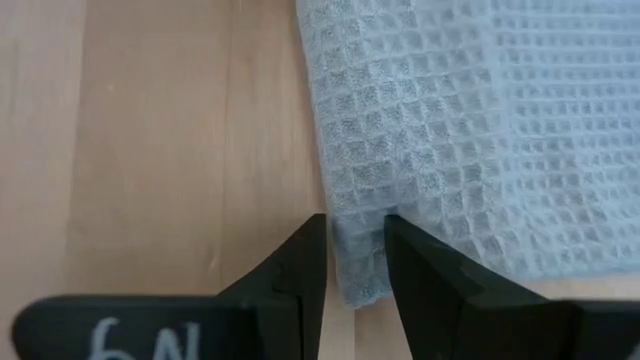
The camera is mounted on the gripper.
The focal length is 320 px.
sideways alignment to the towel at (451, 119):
right 3.8 centimeters
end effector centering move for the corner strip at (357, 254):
right 0.3 centimeters and down 0.7 centimeters
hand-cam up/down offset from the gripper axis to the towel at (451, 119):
up 3.5 centimeters
